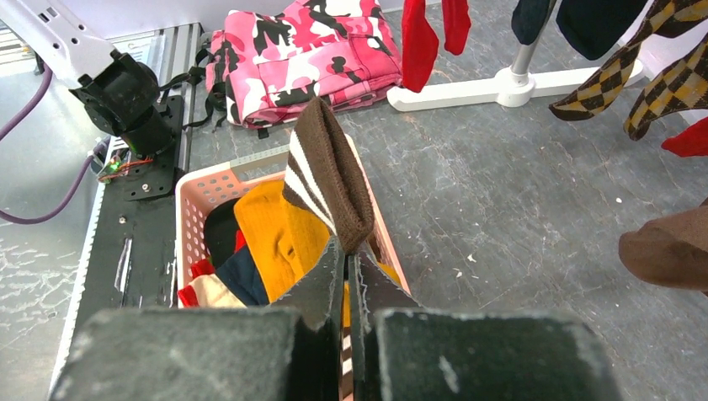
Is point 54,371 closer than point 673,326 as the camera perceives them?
No

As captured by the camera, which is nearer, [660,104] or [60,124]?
[660,104]

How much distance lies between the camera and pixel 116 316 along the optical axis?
0.034m

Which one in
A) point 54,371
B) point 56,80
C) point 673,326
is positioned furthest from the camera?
point 56,80

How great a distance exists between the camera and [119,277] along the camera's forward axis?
44.8cm

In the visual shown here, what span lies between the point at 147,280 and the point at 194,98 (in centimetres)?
31.7

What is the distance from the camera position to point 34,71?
684 mm

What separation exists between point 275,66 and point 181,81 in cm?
18.2

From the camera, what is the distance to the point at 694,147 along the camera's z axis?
1.167ft

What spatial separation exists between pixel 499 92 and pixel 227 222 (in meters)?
0.422

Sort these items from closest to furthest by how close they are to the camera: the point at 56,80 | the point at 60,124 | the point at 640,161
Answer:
the point at 640,161
the point at 60,124
the point at 56,80

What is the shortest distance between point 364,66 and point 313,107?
17.81 inches

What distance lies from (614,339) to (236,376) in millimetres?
456

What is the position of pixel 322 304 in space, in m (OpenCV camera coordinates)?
(-0.007, 0.023, 0.080)

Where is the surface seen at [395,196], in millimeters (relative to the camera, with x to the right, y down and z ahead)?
(54, -5, 479)

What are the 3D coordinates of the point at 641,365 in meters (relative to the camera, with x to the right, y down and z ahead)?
(0.284, 0.162, 0.357)

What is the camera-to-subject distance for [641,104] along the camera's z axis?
1.390 ft

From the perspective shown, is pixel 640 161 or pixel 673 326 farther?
pixel 640 161

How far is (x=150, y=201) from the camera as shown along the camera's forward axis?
504mm

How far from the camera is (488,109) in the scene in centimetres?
54.4

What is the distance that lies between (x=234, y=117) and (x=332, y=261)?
493 mm

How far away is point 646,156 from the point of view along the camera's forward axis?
0.479 meters

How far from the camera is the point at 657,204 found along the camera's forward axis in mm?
442
